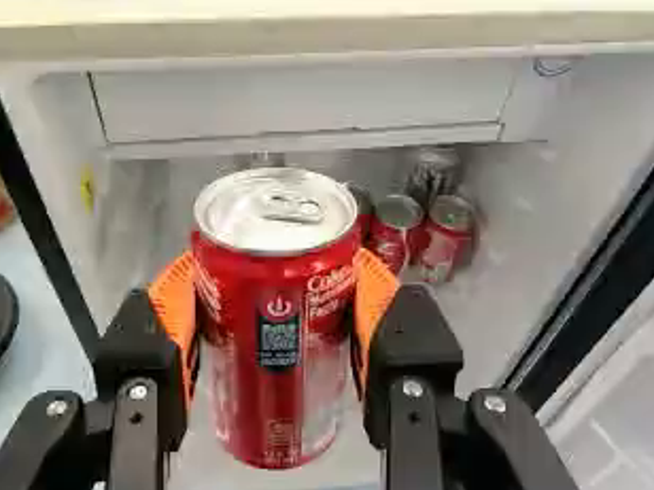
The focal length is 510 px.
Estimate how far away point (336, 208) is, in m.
0.16
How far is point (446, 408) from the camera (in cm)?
12.7
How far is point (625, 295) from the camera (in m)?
0.39
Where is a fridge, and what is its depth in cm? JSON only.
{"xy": [334, 22], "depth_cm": 26.1}
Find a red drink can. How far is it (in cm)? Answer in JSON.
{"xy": [277, 387], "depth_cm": 15.9}
